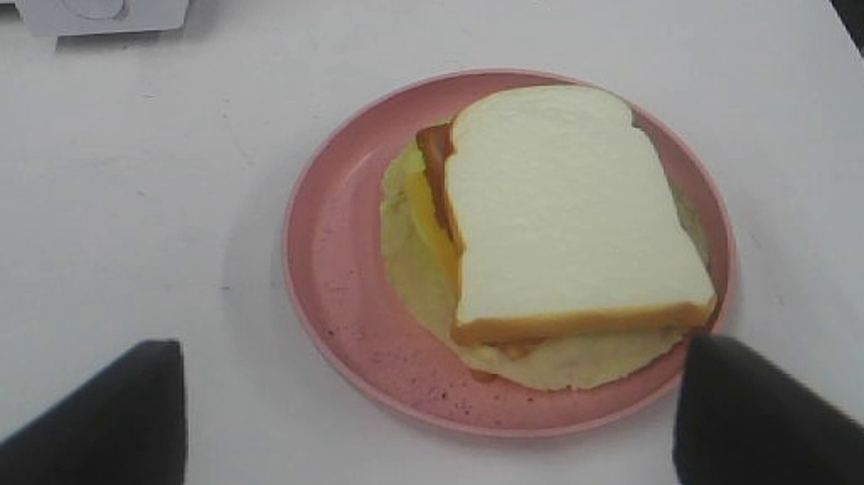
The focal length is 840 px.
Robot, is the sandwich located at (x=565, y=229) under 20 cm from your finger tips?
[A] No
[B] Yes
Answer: A
